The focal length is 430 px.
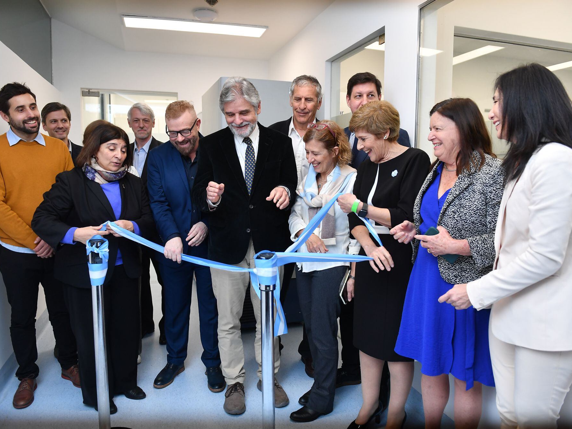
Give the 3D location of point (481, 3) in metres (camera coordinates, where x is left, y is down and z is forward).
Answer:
(-1.26, -1.36, 2.75)

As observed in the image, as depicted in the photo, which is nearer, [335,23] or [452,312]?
[452,312]

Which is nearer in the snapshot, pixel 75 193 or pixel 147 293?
pixel 75 193

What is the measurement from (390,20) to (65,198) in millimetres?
2847

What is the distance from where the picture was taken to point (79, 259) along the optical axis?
2235mm

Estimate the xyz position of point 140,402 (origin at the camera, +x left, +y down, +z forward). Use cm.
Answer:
(85, 110, 250)

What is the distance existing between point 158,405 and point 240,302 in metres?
0.78

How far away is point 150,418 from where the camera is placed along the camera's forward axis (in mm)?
2349

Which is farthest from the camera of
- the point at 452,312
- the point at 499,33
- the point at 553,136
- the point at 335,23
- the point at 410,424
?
the point at 335,23

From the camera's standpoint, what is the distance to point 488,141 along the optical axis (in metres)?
1.62

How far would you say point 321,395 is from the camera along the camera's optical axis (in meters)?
2.26

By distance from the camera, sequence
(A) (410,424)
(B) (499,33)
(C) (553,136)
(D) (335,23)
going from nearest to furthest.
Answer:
(C) (553,136), (A) (410,424), (B) (499,33), (D) (335,23)

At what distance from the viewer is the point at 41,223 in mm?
2152

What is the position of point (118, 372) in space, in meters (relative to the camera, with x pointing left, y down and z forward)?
(0.99, 0.93, 2.51)

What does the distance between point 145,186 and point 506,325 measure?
6.84ft

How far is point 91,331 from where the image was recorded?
230cm

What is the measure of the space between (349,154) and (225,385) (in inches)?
63.5

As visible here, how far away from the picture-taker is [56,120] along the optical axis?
340 cm

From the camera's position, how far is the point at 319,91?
9.57 feet

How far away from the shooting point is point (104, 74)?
709 cm

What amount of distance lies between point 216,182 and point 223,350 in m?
0.98

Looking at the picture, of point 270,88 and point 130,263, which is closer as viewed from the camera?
point 130,263

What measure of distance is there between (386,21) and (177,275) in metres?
2.69
